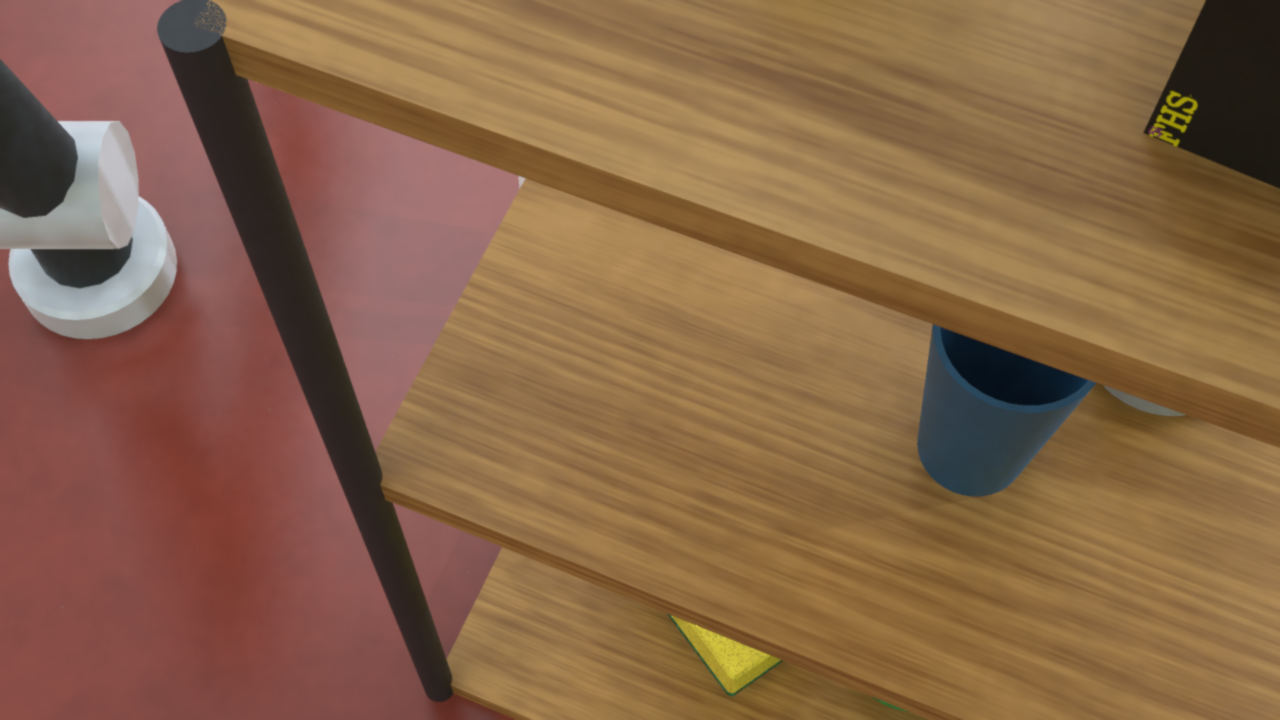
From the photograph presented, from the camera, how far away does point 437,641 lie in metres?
0.913

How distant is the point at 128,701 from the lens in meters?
0.996

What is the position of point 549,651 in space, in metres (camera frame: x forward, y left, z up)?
(0.994, 0.056, -0.181)

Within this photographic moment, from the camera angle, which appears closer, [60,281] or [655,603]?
[655,603]

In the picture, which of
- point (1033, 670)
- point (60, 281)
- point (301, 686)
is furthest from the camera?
point (60, 281)

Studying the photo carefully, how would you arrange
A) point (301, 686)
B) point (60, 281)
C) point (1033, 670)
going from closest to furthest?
point (1033, 670) < point (301, 686) < point (60, 281)

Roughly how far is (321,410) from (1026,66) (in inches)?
12.60

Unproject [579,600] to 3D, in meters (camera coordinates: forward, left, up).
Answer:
(1.010, 0.038, -0.152)

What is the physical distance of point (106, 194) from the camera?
1.016 meters

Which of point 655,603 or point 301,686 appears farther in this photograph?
point 301,686

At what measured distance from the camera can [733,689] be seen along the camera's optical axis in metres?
0.967

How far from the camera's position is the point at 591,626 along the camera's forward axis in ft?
3.286

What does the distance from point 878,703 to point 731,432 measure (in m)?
0.328

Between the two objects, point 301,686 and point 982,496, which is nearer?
point 982,496

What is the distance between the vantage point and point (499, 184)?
117.8 centimetres

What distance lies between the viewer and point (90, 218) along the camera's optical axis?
100.7 cm

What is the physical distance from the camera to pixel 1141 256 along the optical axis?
0.407 metres

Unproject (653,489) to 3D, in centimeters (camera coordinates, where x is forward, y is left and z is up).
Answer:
(71.1, -0.6, -5.8)

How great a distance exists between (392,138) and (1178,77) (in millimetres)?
863

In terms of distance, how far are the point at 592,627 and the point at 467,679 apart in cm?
8.3

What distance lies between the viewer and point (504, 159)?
434mm

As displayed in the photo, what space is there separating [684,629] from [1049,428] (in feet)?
1.309

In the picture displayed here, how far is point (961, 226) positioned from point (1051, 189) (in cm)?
2.7
